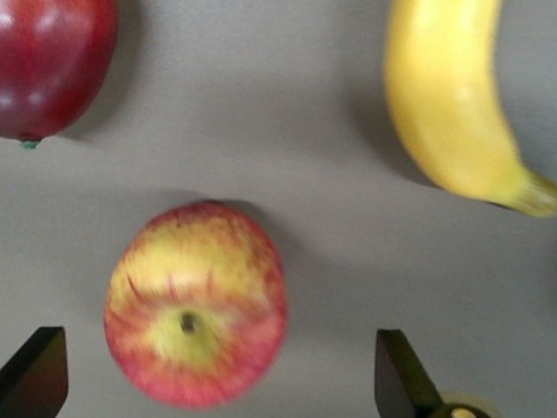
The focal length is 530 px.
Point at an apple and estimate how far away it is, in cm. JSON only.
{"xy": [197, 304], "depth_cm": 18.6}
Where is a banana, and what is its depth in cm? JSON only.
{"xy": [466, 31], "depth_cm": 18.6}
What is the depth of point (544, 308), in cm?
24.4
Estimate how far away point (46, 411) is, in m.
0.137
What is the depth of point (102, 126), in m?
0.239
